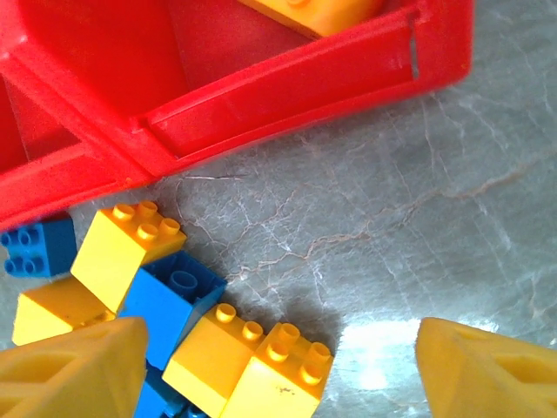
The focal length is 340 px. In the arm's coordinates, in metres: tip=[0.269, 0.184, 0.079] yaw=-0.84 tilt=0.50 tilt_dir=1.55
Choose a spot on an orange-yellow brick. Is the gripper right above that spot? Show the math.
Orange-yellow brick: pixel (126, 237)
Spot straight below the gripper: (336, 267)
Offset right in the image: about -0.086 m
Offset up in the image: about 0.014 m
Image right, in the arm's axes = (cos(yaw), sin(yaw)) = (cos(-0.84), sin(-0.84)) = (0.667, -0.745)
Image up, in the arm's axes = (-sin(yaw), cos(yaw)) = (0.745, 0.667)
Move = offset right * image right + offset up * image up = -0.086 * (0.667, -0.745) + 0.014 * (0.745, 0.667) = (-0.047, 0.073) m
Goal = tip + move = (0.269, 0.184) + (-0.047, 0.073) = (0.222, 0.257) m
Length of the move = sqrt((-0.047)^2 + 0.073^2) = 0.087 m
Lined up (within 0.02 m)? 0.087 >= 0.02, so no
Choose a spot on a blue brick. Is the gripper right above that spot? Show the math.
Blue brick: pixel (41, 247)
Spot straight below the gripper: (336, 267)
Offset right in the image: about -0.161 m
Offset up in the image: about 0.000 m
Image right, in the arm's axes = (cos(yaw), sin(yaw)) = (cos(-0.84), sin(-0.84)) = (0.667, -0.745)
Image up, in the arm's axes = (-sin(yaw), cos(yaw)) = (0.745, 0.667)
Move = offset right * image right + offset up * image up = -0.161 * (0.667, -0.745) + 0.000 * (0.745, 0.667) = (-0.107, 0.120) m
Goal = tip + move = (0.269, 0.184) + (-0.107, 0.120) = (0.162, 0.304) m
Length of the move = sqrt((-0.107)^2 + 0.120^2) = 0.161 m
Lined up (within 0.02 m)? 0.161 >= 0.02, so no
